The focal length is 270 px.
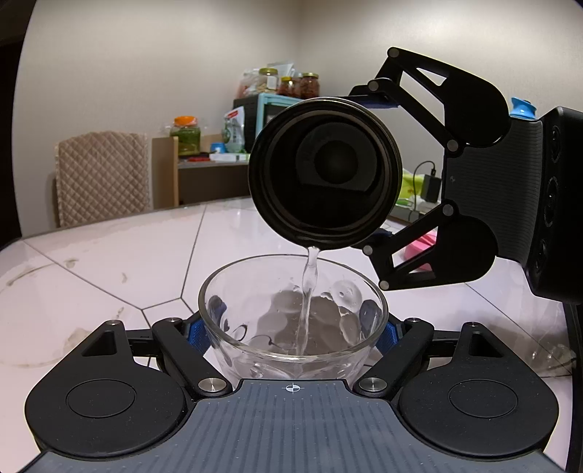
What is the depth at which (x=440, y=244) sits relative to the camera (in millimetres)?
143

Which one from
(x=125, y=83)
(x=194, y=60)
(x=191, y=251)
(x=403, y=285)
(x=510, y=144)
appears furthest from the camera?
(x=194, y=60)

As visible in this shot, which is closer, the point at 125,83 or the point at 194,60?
the point at 125,83

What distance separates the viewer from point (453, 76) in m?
0.117

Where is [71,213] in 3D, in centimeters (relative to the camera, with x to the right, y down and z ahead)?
(-87.2, -9.8, 80.9)

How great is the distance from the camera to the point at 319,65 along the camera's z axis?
1343 mm

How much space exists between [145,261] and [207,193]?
41.70 inches

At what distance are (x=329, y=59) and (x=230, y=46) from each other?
1.816 feet

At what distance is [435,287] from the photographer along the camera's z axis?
30.7 cm

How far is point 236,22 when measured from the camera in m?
1.130

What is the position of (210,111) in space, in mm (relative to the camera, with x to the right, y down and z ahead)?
(-425, -654, 1248)

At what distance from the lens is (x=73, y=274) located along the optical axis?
0.843 feet

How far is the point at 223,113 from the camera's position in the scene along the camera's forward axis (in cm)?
129.2

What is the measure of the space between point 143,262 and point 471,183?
348 millimetres

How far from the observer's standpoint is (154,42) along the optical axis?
3.016ft

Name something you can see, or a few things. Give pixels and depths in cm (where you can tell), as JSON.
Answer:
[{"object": "clear glass bowl", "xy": [255, 290]}, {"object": "green-filled jar", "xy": [185, 134], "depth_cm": 105.4}, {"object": "white marble table", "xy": [109, 261], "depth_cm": 30.1}, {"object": "quilted cover", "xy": [103, 178], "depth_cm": 88.6}]

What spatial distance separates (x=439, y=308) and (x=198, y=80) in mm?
1396

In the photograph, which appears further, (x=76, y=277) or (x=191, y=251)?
(x=191, y=251)
